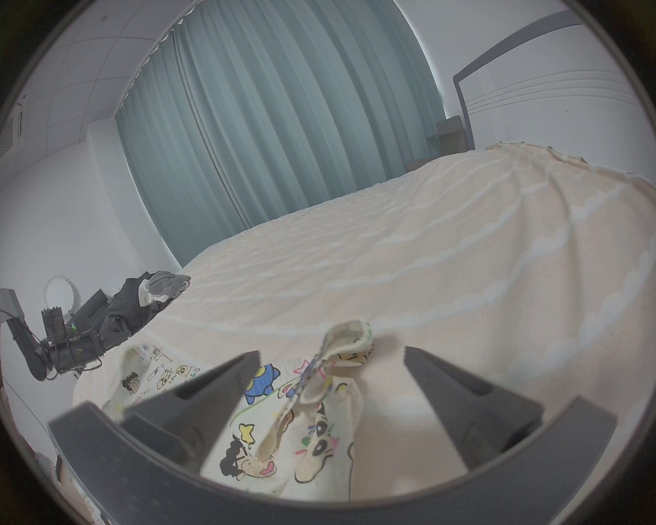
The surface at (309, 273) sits 32.1 cm from the camera.
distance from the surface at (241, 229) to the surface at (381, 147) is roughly 139.3 cm
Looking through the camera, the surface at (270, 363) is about 17.0 cm away.
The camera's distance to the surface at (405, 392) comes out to 10.0 cm.
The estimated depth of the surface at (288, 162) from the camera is 117.7 cm.
